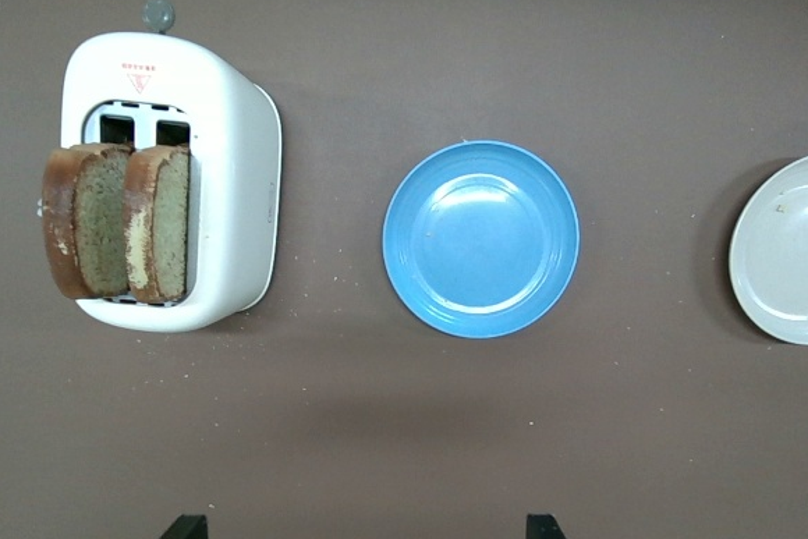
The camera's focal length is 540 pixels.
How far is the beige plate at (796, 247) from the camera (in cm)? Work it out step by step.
Actual size ≈ 18.0 cm
Edge pixels: (786, 166), (786, 341)
Apparent size = 341 − 166 = 175 px
Distance = focal length × actual size / apparent size = 540 × 18.0 / 175 = 55.5 cm
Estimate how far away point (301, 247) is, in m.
0.568
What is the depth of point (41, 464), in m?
0.614
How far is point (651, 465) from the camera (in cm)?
61.5
